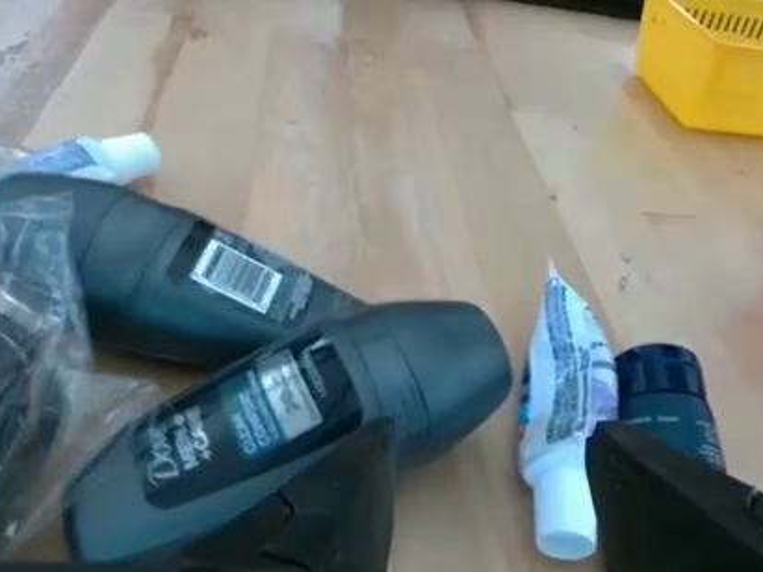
Question: How far does the TCP still need to travel forward to reach the level of the dark bottle at <405, 363>?
Answer: 4.0 centimeters

Question: Estimate how far the dark bottle at <405, 363> sits to the left or right of the gripper tips.
Answer: Left by 1.7 centimeters

